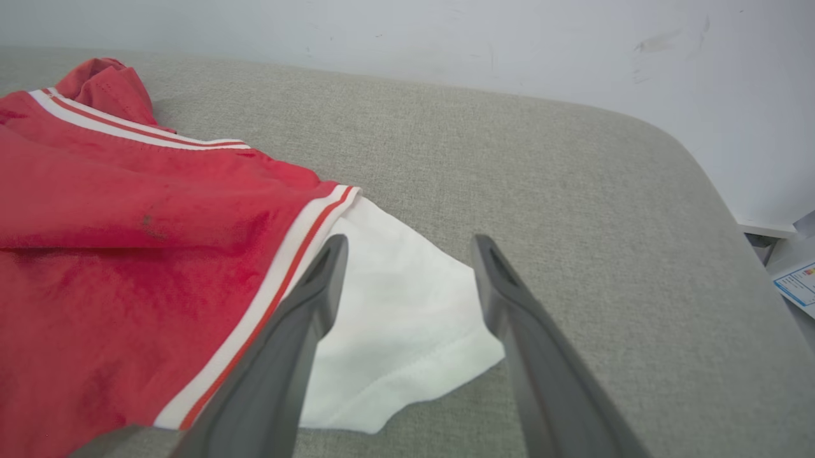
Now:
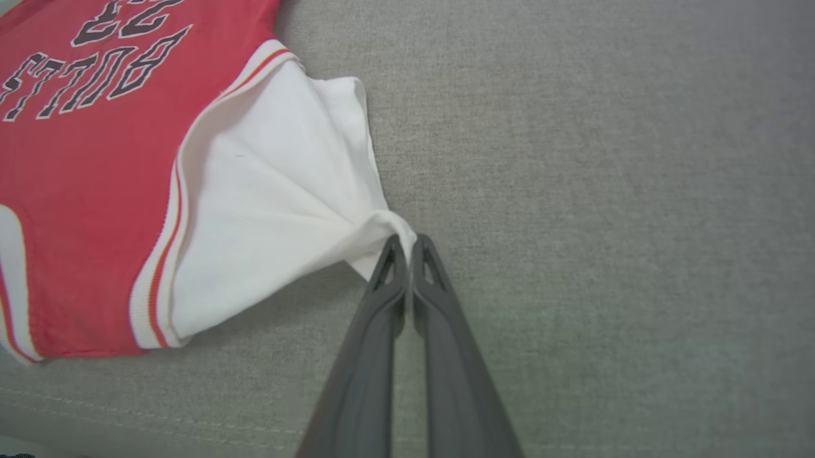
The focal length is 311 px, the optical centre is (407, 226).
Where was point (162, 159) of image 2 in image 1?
out of view
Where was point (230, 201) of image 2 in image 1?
out of view
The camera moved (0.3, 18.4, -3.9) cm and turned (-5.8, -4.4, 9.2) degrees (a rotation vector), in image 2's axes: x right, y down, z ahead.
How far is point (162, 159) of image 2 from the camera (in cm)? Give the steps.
Same point in image 1: out of view, so can't triangulate
Depth by eye ≈ 16.6 cm
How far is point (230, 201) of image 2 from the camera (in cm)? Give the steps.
Same point in image 1: out of view, so can't triangulate
Depth by eye ≈ 15.5 cm
